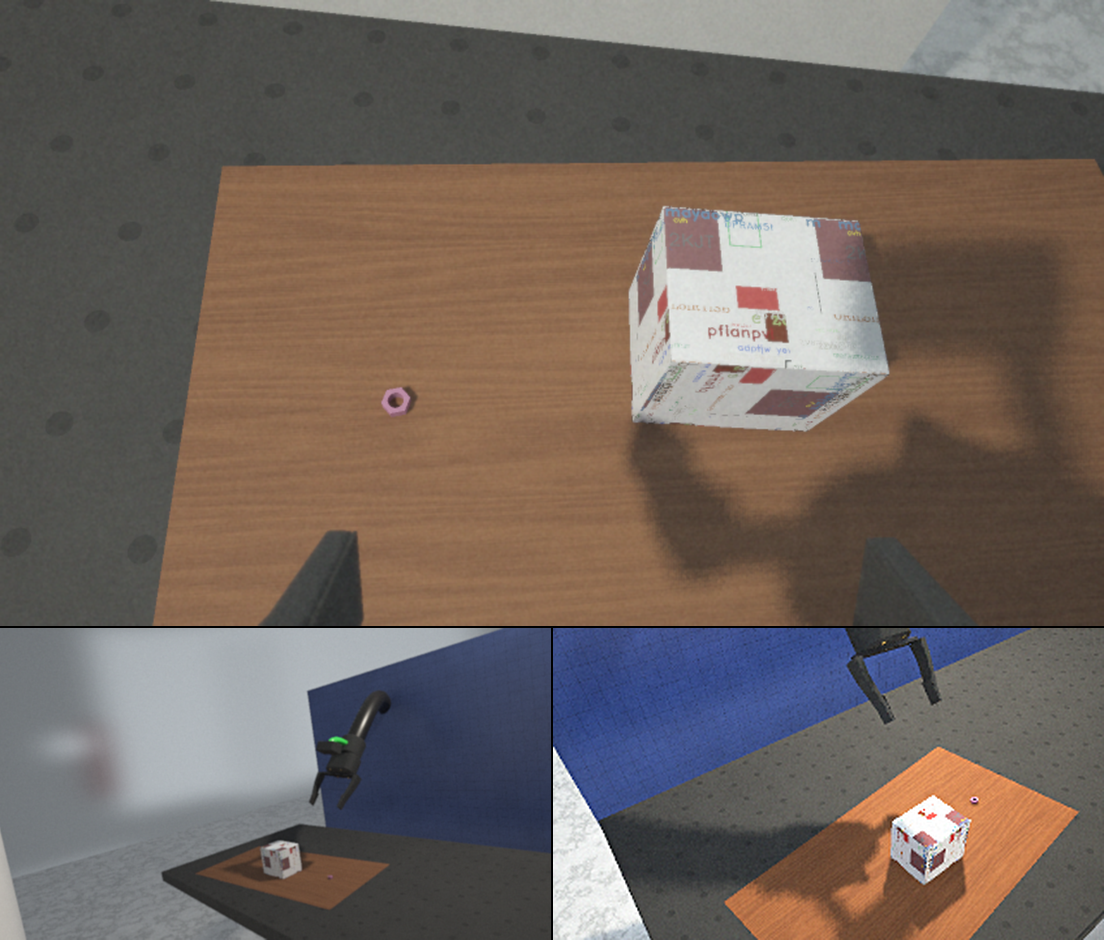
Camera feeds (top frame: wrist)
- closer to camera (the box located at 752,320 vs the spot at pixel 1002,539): the box located at 752,320
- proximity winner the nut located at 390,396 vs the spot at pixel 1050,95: the nut located at 390,396
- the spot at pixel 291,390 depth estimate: 27.4 centimetres
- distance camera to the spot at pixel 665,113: 35.5 centimetres
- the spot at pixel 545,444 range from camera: 27.3 centimetres
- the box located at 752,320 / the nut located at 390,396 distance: 13.9 centimetres
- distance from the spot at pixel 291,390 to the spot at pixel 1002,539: 28.5 centimetres
